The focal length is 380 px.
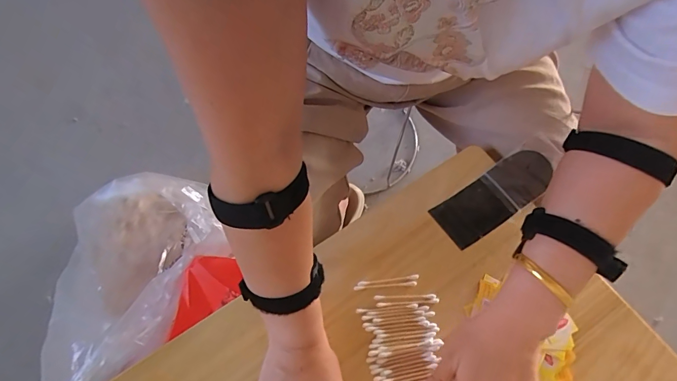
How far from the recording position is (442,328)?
1.394ft

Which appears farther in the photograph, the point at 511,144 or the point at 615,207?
the point at 511,144

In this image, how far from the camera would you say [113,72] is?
1080mm

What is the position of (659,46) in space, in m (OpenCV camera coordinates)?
(0.213, -0.096, 0.251)

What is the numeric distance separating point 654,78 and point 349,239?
32.4cm

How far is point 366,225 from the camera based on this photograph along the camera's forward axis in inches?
18.86

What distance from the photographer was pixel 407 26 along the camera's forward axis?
9.81 inches

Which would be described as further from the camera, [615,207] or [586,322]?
[586,322]

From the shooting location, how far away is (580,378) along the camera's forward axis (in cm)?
40.7

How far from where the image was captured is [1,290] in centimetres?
104.1

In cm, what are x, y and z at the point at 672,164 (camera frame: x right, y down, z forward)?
(28.2, -2.2, 32.0)

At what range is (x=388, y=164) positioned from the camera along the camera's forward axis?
106.6cm

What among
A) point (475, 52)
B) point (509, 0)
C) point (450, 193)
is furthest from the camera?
point (450, 193)

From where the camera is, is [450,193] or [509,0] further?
[450,193]

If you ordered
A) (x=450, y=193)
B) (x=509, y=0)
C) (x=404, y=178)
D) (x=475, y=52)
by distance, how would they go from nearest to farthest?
(x=509, y=0), (x=475, y=52), (x=450, y=193), (x=404, y=178)

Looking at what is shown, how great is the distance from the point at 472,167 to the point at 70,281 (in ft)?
2.69

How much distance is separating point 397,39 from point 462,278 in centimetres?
30.3

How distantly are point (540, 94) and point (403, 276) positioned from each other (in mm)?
301

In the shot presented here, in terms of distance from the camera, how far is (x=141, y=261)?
0.85 meters

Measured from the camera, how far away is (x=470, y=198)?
1.614 feet

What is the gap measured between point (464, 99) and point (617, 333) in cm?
33.8

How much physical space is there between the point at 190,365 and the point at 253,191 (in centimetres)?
26.0

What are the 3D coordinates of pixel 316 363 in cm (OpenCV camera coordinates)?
(-2.1, 17.0, 37.2)
